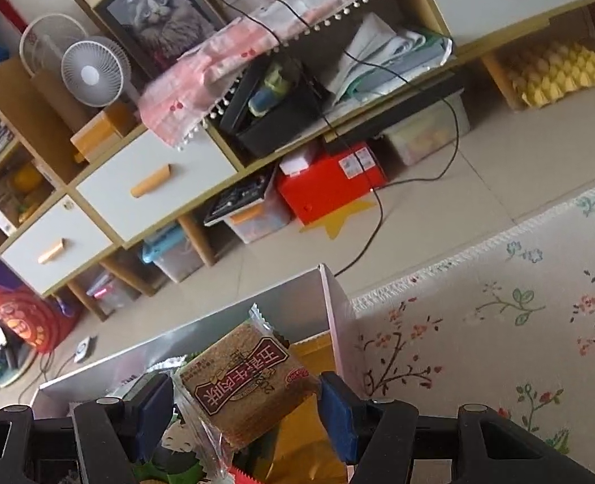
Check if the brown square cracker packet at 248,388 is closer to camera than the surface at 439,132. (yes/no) Yes
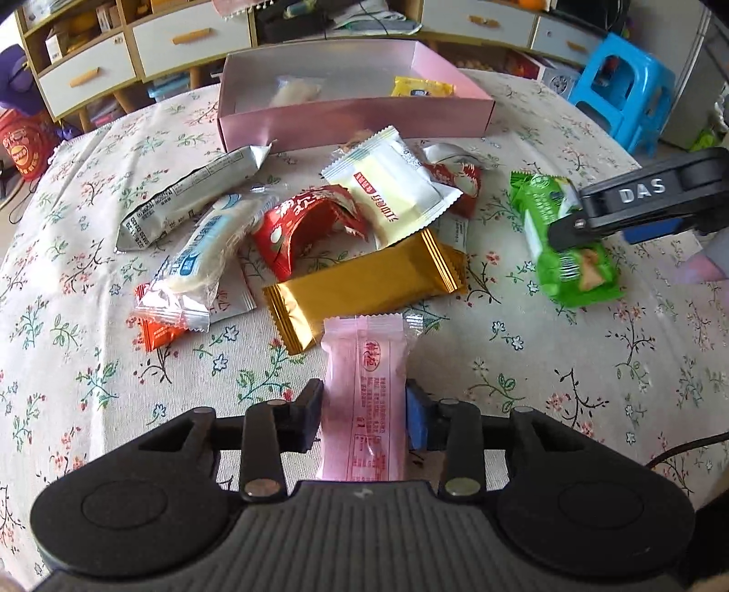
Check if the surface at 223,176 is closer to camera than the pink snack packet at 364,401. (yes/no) No
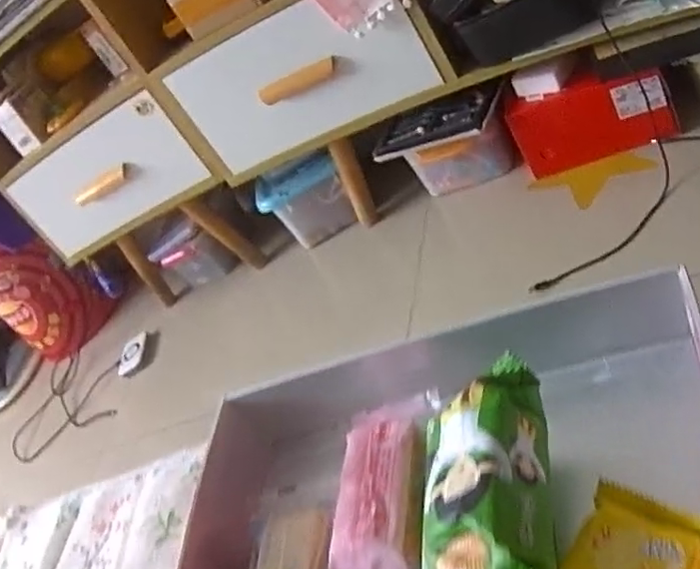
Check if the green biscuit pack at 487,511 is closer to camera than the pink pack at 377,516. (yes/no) Yes
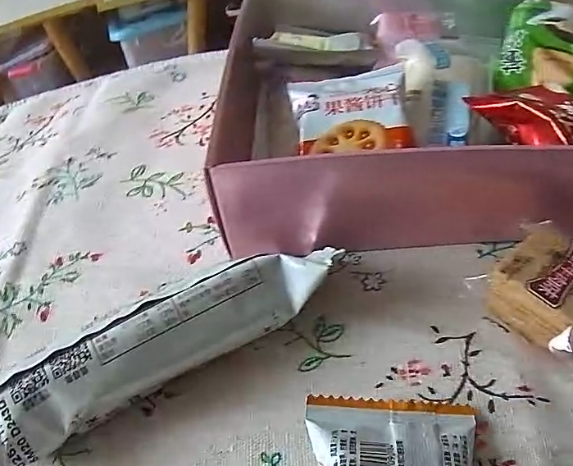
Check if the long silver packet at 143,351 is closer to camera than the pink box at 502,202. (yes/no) Yes
